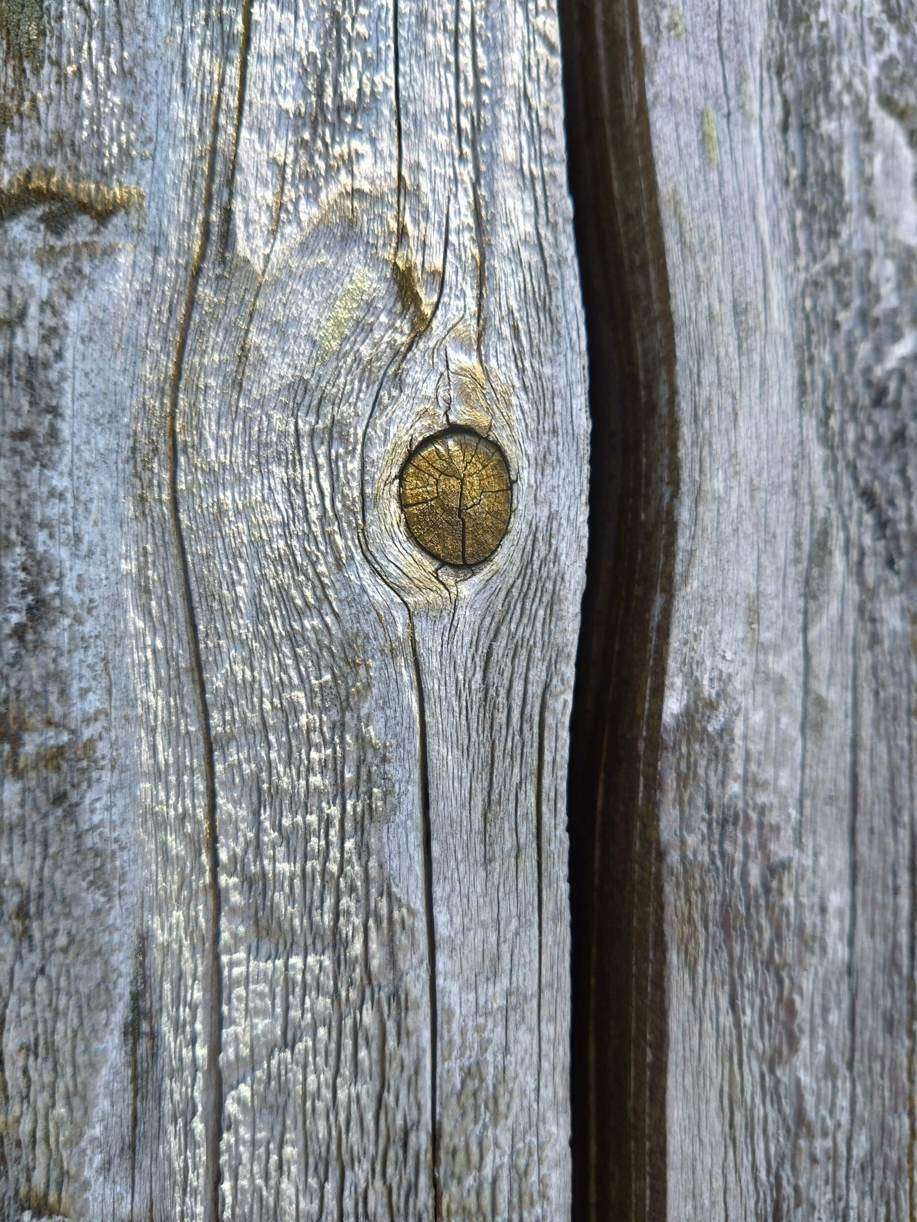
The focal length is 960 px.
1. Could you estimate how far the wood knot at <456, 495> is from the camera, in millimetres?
Close to 157 millimetres.
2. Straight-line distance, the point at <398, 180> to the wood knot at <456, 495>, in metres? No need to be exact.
My estimate is 0.05 metres.
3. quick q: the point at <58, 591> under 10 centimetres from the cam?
no
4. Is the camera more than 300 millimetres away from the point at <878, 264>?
no
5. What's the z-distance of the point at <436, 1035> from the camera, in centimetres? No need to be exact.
It's 16 centimetres away.
